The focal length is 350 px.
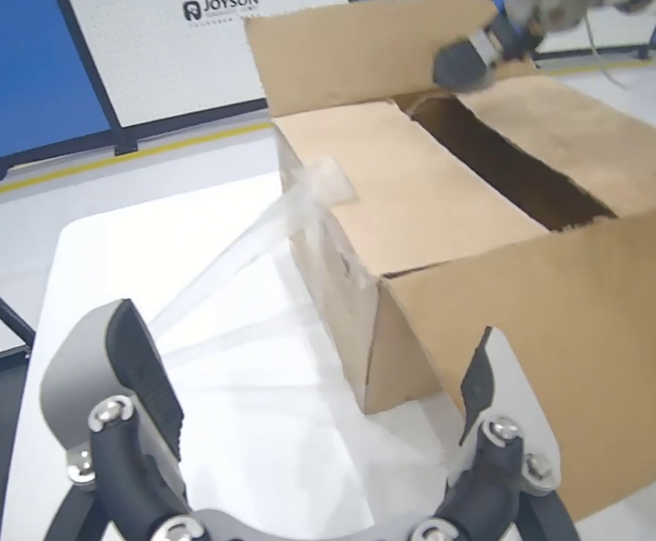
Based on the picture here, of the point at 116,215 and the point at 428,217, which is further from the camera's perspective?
the point at 116,215

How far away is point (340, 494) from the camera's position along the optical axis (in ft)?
0.811

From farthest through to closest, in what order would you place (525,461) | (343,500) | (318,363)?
(318,363) → (343,500) → (525,461)

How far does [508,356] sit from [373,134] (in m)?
0.244

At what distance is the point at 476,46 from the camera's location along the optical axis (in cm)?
31.1

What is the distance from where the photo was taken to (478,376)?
0.113m

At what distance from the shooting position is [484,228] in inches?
8.72

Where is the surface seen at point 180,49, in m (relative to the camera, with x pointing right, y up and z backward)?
(-0.809, 1.209, -1.977)

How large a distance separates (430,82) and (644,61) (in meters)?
4.239

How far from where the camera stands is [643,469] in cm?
14.9

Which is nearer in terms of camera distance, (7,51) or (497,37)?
(497,37)

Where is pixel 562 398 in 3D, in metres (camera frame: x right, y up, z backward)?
(0.106, -0.058, -0.156)

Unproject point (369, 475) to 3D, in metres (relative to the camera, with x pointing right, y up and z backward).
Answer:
(0.033, -0.160, -0.258)

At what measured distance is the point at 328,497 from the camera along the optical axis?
246 millimetres

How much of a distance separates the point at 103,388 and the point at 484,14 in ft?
1.713

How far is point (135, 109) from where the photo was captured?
2.056 m

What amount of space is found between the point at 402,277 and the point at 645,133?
0.280 metres

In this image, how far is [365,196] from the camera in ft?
0.804

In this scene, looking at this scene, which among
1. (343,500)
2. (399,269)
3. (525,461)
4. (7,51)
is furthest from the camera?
(7,51)

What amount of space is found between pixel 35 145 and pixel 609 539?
2.701m

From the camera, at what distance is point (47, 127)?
1.914 metres

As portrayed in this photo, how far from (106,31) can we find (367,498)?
238.1cm

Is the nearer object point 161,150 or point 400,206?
point 400,206
